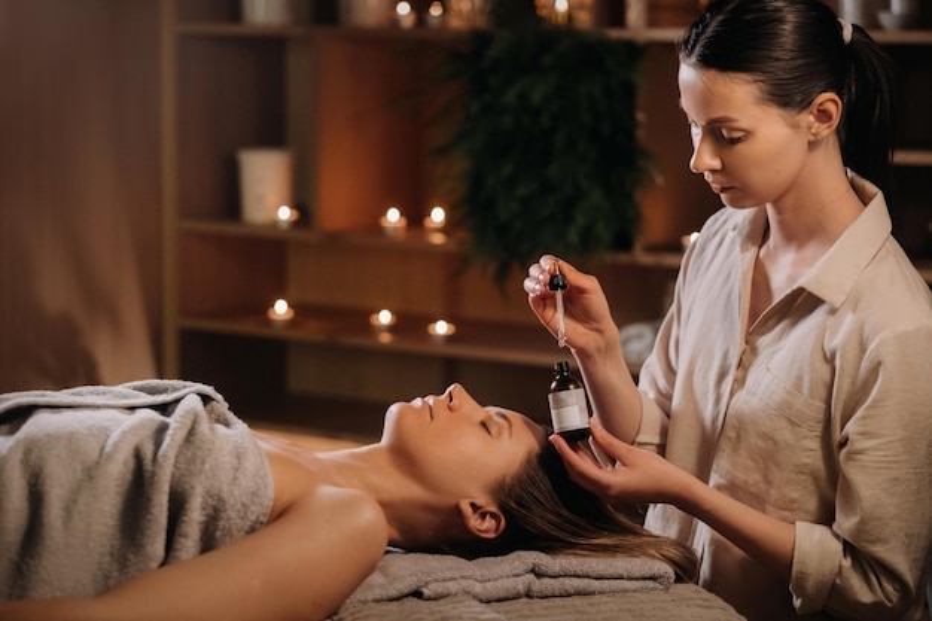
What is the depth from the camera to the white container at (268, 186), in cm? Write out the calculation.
Opposite edges: (264, 147), (264, 224)
True span parallel to the image plane: about 23.2 cm
Span in the image = 224 - 147 = 77 px
Focal length: about 1350 px
Depth = focal length * true span / span in the image = 1350 * 23.2 / 77 = 406.8 cm
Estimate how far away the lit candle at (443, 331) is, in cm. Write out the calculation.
Opposite edges: (427, 329), (455, 329)
True span parallel to the image plane: about 8.0 cm
Span in the image = 455 - 427 = 28 px
Depth = focal length * true span / span in the image = 1350 * 8.0 / 28 = 385.7 cm
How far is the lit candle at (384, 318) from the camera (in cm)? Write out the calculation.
Opposite edges: (369, 319), (396, 319)
True span parallel to the image plane: about 7.9 cm
Span in the image = 396 - 369 = 27 px
Depth = focal length * true span / span in the image = 1350 * 7.9 / 27 = 395.0 cm
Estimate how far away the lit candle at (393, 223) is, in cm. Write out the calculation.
Opposite edges: (393, 206), (393, 236)
True span parallel to the image plane: about 8.6 cm
Span in the image = 236 - 206 = 30 px
Depth = focal length * true span / span in the image = 1350 * 8.6 / 30 = 387.0 cm
